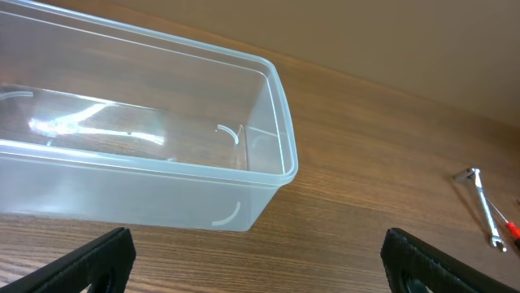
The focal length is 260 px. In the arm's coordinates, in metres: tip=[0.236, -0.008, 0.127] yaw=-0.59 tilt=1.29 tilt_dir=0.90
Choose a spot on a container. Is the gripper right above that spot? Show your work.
Container: at (147, 137)
Going straight down, the gripper lands: below the picture
Gap right in the picture ≈ -0.095 m
Gap up in the picture ≈ 0.185 m
Picture right, in the arm's axes = (cos(yaw), sin(yaw)) = (cos(-0.59), sin(-0.59)) = (0.831, -0.556)
Picture up, in the arm's axes = (-sin(yaw), cos(yaw)) = (0.556, 0.831)
Move = gap right × picture right + gap up × picture up = -0.095 × (0.831, -0.556) + 0.185 × (0.556, 0.831) = (0.024, 0.207) m
Goal = tip + move = (0.236, -0.008) + (0.024, 0.207) = (0.260, 0.199) m
Length of the move = √(0.024² + 0.207²) = 0.208 m
Lined up (within 0.02 m)? 0.208 ≥ 0.02, so no
